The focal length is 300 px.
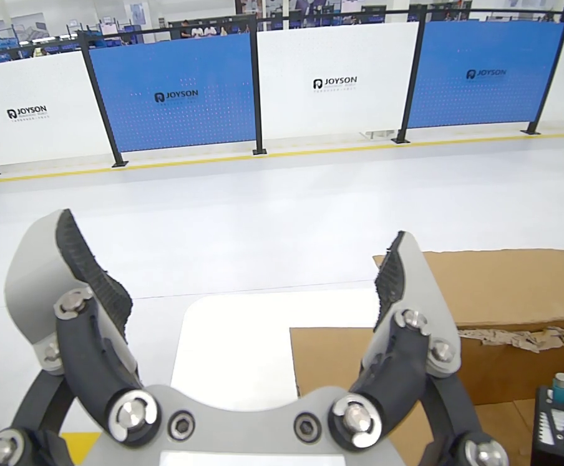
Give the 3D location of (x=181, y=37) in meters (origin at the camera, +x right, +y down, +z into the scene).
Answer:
(-0.900, -1.774, 2.504)

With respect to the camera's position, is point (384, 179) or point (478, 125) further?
point (478, 125)

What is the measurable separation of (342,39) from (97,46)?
2128mm

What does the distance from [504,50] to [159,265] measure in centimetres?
350.4

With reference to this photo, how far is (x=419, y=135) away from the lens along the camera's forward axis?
3347 mm

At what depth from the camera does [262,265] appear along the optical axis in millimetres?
1601

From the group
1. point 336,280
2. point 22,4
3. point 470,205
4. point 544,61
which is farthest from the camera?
point 22,4

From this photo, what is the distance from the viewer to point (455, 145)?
3.109m

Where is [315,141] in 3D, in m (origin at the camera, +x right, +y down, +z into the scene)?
(0.342, -0.935, 3.086)

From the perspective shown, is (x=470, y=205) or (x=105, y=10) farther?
(x=105, y=10)

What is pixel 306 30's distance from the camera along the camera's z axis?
2434mm

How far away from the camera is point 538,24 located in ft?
8.836

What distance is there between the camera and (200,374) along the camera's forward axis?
1.688 ft

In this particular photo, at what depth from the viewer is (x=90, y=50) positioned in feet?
7.296

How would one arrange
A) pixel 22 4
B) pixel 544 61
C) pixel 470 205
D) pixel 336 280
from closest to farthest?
pixel 336 280, pixel 470 205, pixel 544 61, pixel 22 4

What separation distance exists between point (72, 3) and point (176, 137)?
8.580 meters

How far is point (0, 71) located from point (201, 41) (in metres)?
1.807

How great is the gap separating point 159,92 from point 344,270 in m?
2.229

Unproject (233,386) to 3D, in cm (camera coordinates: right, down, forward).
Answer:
(-8.0, 25.4, 49.6)

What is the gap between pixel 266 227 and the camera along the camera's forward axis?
6.212 feet

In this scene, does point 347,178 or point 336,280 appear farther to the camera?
point 347,178

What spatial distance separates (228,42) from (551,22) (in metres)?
2.948

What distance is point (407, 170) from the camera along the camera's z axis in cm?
263.4
